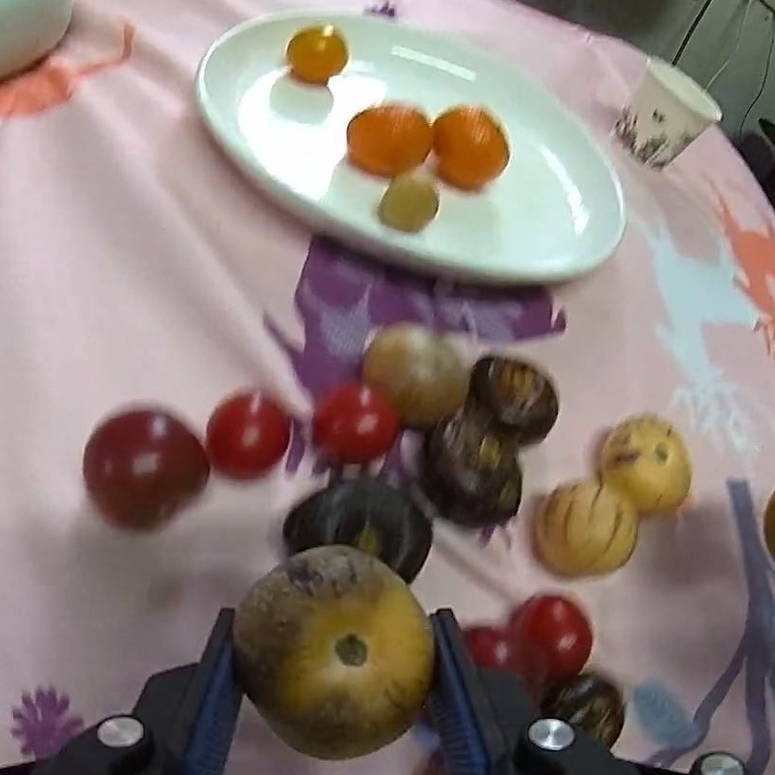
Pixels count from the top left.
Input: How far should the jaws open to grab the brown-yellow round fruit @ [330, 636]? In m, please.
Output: 0.036
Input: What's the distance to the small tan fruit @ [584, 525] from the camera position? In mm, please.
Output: 199
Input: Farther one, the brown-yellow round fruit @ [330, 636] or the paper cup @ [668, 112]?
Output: paper cup
